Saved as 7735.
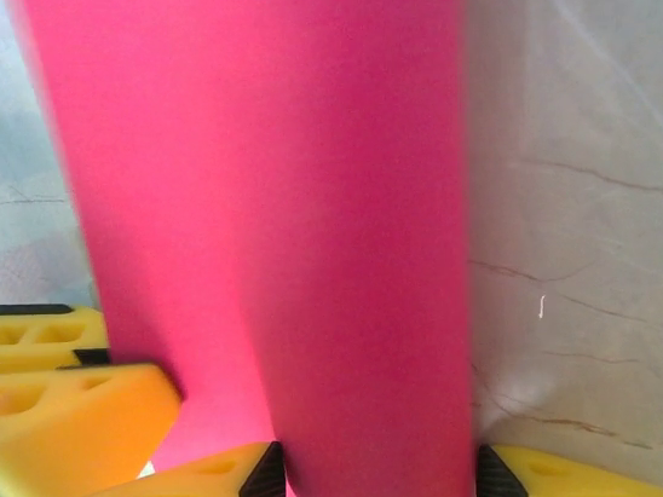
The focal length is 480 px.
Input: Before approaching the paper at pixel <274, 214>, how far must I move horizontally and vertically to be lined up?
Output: That's 1.9cm left and 4.9cm up.
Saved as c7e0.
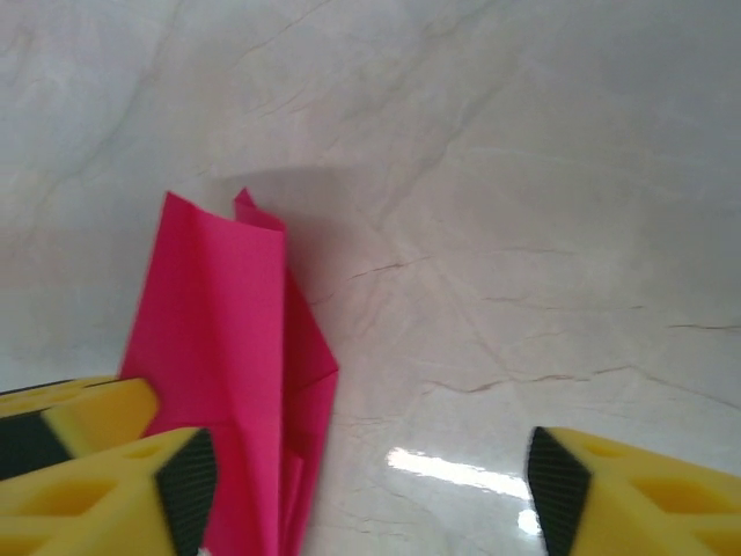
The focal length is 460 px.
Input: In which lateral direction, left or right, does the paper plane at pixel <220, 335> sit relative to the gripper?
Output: Hmm, left.
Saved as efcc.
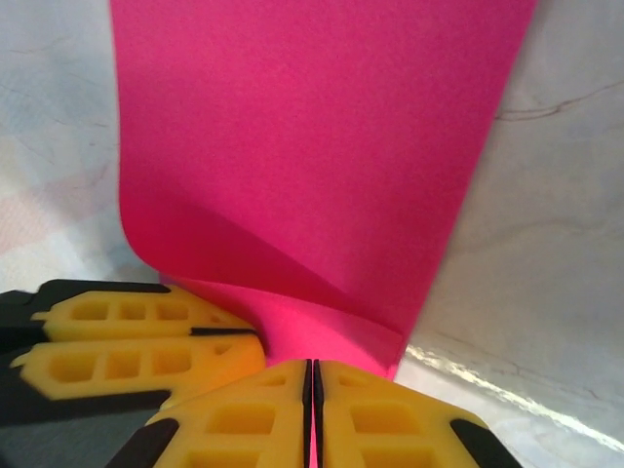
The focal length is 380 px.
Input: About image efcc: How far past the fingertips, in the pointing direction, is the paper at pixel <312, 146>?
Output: Roughly 1.4cm ahead of the tips.
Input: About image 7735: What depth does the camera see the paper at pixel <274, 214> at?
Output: The camera is 7.9cm from the paper at pixel <274, 214>.
